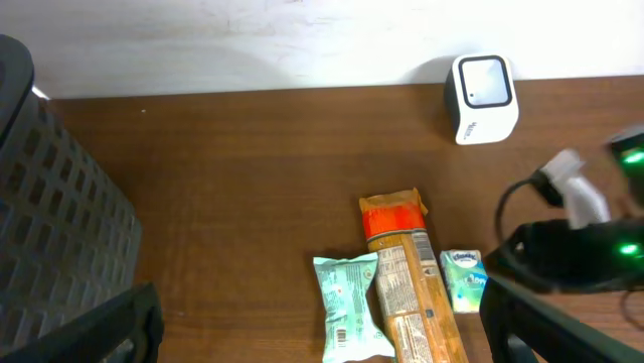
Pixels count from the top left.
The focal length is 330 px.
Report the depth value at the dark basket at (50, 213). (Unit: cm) 30.0
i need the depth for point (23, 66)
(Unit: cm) 26.3
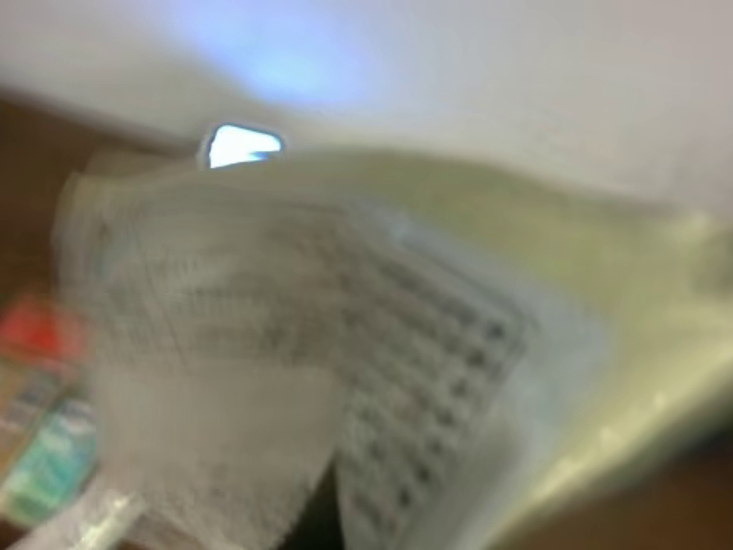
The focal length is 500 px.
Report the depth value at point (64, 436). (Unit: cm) 39.7
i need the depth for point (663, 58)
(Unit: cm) 36.1
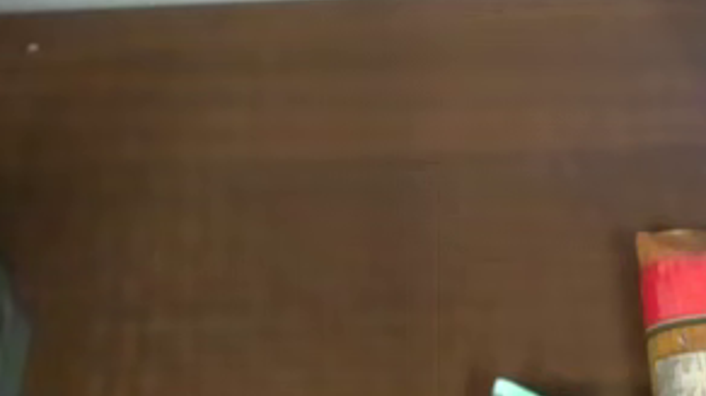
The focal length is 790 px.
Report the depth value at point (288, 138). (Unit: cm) 57.8
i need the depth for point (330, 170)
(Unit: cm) 55.8
